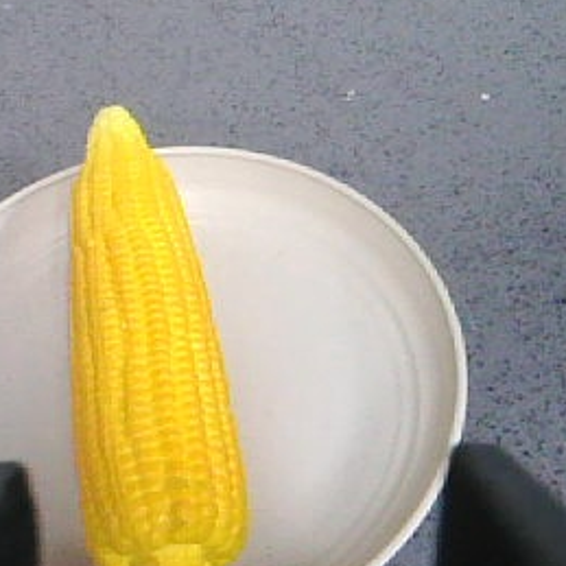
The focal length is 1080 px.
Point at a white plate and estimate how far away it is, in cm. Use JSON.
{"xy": [335, 311], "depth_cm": 38.3}
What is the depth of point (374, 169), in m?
0.435
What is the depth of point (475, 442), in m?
0.356
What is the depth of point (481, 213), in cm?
41.6
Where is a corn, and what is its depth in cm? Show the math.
Location: (164, 516)
Endpoints: (72, 371), (222, 355)
Span in pixels = sqrt((222 - 72)**2 + (371 - 355)**2) = 151 px
Physical span ~ 4.7 cm
Depth = focal length * physical span / span in pixels = 1080 * 4.7 / 151 = 33.6 cm
